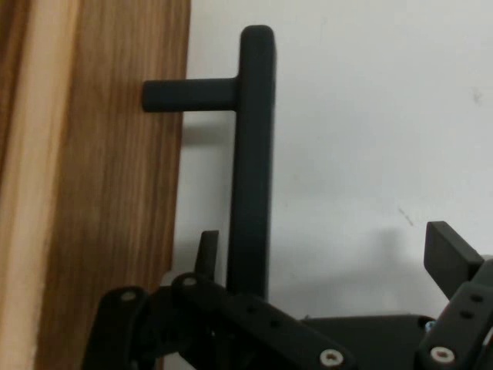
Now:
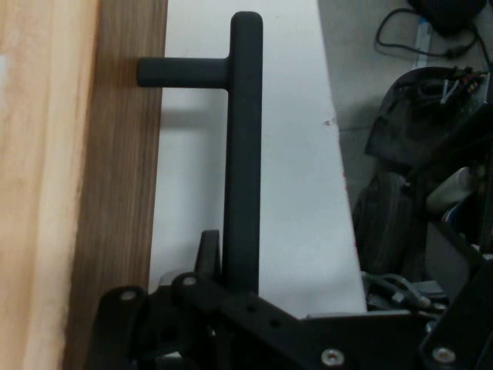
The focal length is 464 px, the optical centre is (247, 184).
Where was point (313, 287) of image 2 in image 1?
out of view
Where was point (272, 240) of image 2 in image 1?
out of view
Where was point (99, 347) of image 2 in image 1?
on the gripper
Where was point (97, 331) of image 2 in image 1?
on the gripper
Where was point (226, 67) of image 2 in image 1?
moved
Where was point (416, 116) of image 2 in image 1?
out of view
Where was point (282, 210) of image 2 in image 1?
out of view
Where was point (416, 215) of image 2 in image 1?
out of view
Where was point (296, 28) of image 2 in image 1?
out of view
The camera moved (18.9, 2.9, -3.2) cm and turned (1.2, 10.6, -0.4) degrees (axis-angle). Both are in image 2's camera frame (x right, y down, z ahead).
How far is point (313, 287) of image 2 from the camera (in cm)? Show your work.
Match in image 1: out of view, so can't triangulate
Depth ≈ 24.7 cm
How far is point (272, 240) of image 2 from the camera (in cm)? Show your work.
Match in image 1: out of view, so can't triangulate
Depth ≈ 25.3 cm
